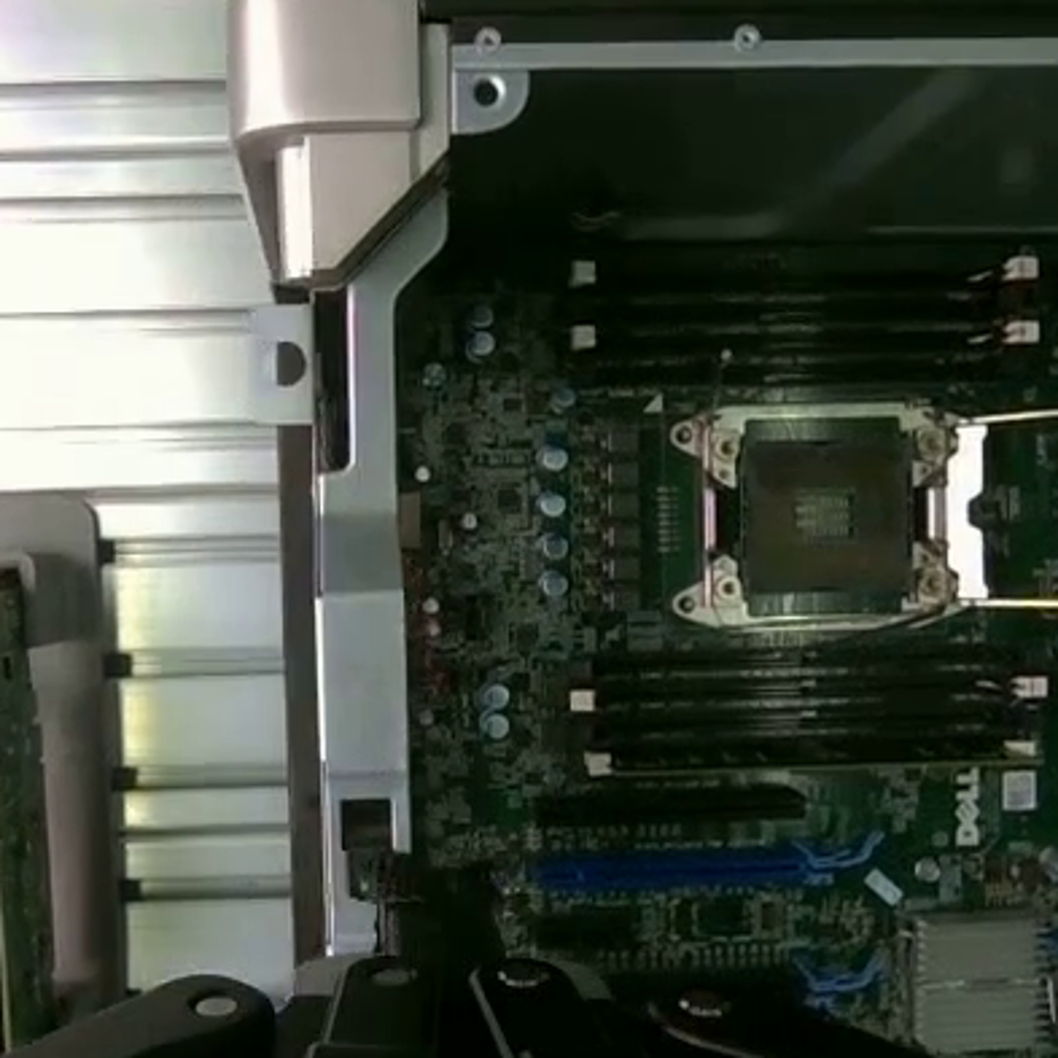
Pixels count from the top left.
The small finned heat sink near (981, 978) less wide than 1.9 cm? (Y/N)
N
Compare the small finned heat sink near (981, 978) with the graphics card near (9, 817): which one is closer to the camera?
graphics card
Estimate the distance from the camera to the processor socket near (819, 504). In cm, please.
35.3
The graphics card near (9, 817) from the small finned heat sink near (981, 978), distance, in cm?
32.0
